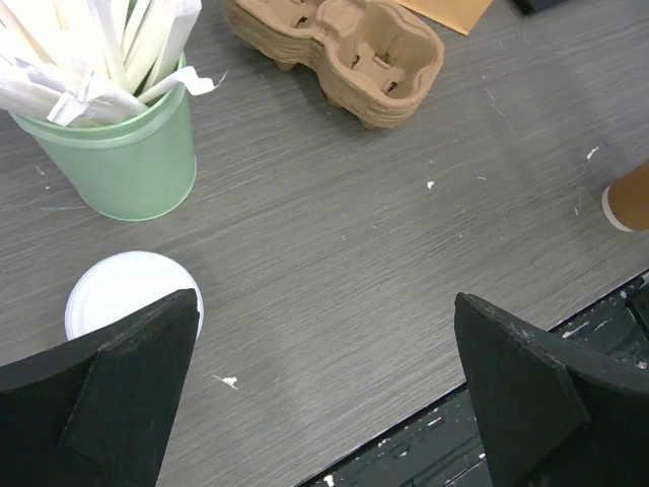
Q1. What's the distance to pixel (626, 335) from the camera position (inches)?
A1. Approximately 18 in.

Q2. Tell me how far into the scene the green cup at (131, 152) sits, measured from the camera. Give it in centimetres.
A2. Approximately 28 cm.

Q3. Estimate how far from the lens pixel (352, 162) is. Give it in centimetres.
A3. Approximately 45 cm.

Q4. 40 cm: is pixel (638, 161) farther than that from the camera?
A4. Yep.

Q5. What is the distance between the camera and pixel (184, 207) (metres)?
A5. Approximately 0.40 m.

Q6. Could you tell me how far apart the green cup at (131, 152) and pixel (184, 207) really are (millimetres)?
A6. Approximately 127 mm.

